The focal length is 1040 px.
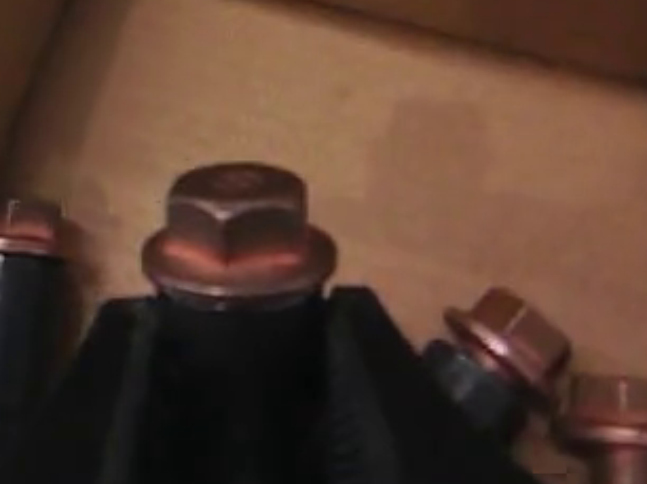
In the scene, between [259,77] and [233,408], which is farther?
[259,77]

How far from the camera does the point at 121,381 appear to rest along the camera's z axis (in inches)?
4.10

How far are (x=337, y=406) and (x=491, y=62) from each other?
0.102 meters

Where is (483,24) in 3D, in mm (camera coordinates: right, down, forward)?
(29, -39, 187)

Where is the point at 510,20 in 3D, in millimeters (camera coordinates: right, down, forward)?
(33, -39, 183)

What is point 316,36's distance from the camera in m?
0.193

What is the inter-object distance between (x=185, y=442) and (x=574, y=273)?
3.84 inches

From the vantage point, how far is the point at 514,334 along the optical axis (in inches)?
6.65

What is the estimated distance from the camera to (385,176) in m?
0.188

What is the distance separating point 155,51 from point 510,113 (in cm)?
6.7

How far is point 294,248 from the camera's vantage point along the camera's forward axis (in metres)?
0.105

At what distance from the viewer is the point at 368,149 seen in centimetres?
18.9

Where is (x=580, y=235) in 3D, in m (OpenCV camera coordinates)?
(0.045, -0.002, 0.188)

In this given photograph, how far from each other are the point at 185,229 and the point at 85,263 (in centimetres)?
8.4

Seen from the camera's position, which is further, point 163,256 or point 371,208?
point 371,208

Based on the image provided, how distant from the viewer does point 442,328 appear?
0.183 meters

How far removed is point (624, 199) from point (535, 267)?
2.0 cm

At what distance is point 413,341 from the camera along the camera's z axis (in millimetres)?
183

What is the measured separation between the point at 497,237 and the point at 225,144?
0.167 ft

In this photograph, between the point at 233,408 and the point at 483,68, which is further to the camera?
the point at 483,68

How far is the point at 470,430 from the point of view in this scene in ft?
0.325
